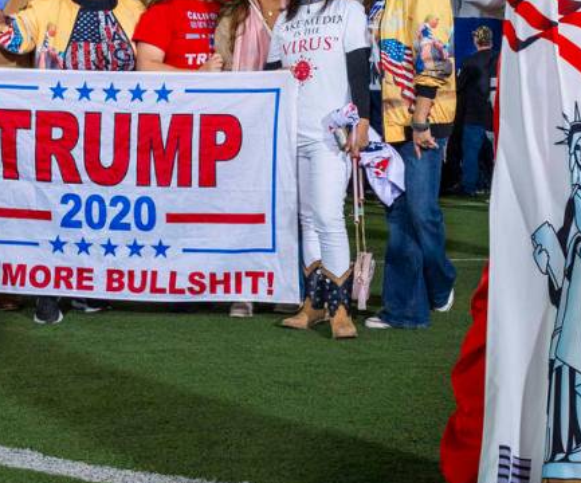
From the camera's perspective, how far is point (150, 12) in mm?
4817

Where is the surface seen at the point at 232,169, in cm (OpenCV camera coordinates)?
(-27, -33, 472)

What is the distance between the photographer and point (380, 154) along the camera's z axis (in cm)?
457

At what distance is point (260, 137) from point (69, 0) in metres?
1.17

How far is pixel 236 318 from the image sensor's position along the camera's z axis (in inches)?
191

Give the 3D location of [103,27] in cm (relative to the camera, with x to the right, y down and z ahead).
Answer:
(-89, -103, 483)

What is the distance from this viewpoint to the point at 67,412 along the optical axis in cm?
317

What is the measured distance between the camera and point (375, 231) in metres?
8.67

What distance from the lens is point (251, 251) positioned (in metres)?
4.77

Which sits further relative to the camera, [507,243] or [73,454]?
[73,454]

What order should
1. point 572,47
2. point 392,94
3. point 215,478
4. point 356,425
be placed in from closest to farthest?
point 572,47
point 215,478
point 356,425
point 392,94

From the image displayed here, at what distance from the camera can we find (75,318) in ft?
15.6

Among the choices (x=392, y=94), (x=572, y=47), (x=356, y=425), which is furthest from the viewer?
(x=392, y=94)

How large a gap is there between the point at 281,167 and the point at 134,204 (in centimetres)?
70

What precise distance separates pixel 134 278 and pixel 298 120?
1048mm

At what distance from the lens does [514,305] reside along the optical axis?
1883 millimetres

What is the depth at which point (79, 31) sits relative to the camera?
4810mm

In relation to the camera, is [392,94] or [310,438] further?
[392,94]

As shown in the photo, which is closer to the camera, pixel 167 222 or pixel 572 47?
pixel 572 47

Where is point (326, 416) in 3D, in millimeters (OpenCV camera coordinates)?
(104, 533, 3248)

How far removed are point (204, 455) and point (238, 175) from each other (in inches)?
82.6

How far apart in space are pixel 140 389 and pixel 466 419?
1.50 meters

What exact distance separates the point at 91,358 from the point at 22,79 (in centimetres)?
149
